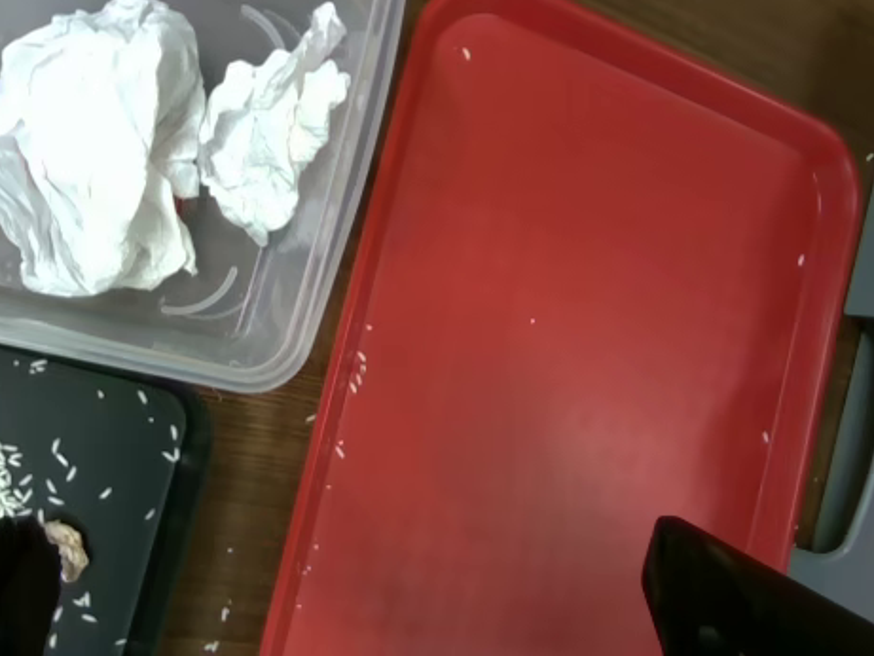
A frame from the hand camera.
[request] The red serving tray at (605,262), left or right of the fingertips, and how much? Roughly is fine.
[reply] right 14 cm
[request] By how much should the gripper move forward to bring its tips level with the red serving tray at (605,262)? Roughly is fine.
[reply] 25 cm
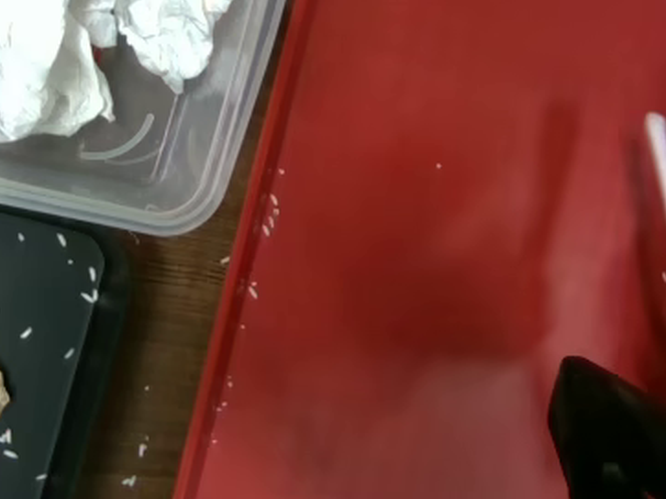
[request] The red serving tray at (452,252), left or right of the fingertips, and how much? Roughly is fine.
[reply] right 10 cm
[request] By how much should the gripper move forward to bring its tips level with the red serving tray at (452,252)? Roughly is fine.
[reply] 21 cm
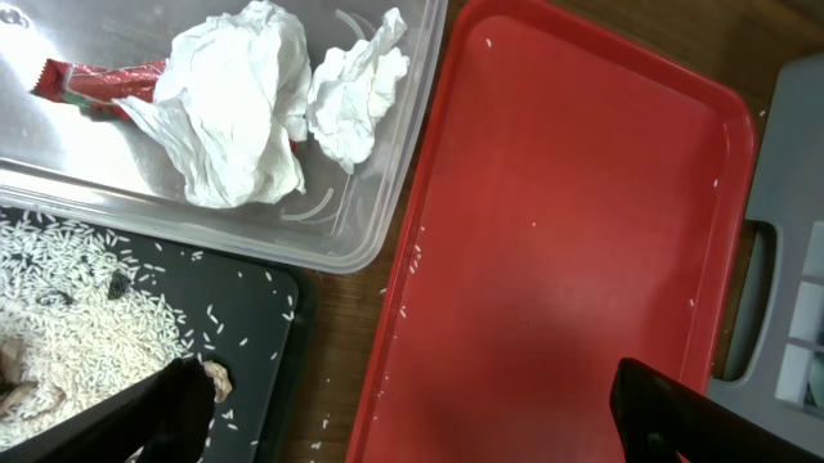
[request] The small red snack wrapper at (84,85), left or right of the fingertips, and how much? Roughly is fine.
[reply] left 18 cm
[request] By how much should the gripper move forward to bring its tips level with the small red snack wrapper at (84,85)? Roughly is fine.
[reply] 17 cm
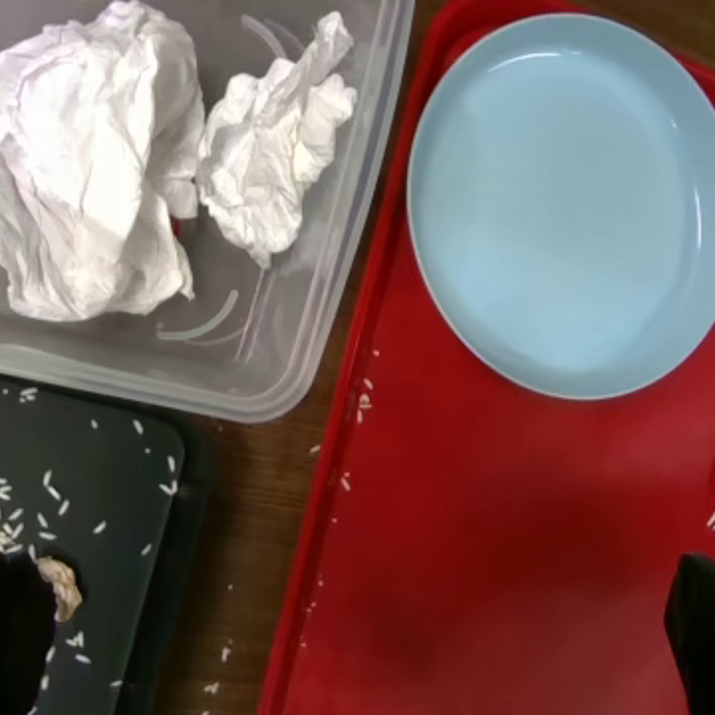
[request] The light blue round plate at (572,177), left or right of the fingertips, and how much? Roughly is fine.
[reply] right 11 cm
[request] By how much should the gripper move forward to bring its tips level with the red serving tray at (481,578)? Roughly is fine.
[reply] 17 cm
